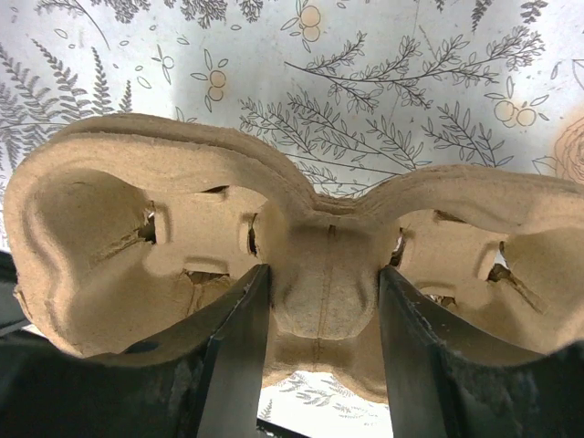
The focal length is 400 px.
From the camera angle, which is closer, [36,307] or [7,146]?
[36,307]

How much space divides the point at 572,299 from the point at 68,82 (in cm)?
29.0

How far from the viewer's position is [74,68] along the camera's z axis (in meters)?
0.252

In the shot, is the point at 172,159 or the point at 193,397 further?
the point at 172,159

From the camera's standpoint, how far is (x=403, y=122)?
197 millimetres

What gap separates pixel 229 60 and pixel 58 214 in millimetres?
124

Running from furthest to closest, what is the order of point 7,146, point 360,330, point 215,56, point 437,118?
point 7,146 → point 215,56 → point 437,118 → point 360,330

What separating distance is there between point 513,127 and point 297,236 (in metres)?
0.126

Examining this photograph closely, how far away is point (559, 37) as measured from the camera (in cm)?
16.3

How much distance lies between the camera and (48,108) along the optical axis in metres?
0.268

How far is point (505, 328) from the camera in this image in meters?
0.144

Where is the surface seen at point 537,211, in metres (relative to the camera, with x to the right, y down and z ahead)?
(0.073, -0.002, 0.111)

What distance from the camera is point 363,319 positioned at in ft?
0.451

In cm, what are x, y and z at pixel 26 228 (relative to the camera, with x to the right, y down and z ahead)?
(-8.6, 0.3, 13.5)

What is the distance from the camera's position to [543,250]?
0.432 feet

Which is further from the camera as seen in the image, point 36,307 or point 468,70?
point 468,70

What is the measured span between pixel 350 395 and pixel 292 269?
0.168 m

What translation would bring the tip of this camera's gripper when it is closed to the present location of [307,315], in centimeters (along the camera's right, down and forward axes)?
(-0.7, 1.3, -1.1)

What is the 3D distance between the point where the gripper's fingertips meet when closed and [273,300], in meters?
0.022

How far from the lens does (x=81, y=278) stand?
0.149m

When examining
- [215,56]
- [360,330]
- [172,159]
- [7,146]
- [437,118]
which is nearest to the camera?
[172,159]

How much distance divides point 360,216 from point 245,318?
0.047 m

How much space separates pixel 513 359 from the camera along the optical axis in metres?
0.061

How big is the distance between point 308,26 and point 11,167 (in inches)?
9.27

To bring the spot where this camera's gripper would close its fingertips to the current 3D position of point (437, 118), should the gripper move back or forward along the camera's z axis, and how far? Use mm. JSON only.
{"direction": "forward", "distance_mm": 42}

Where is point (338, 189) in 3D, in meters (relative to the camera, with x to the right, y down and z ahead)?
(0.026, -0.016, 0.219)

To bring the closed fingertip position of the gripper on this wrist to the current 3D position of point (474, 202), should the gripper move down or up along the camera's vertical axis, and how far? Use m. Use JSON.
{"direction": "up", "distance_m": 0.025}
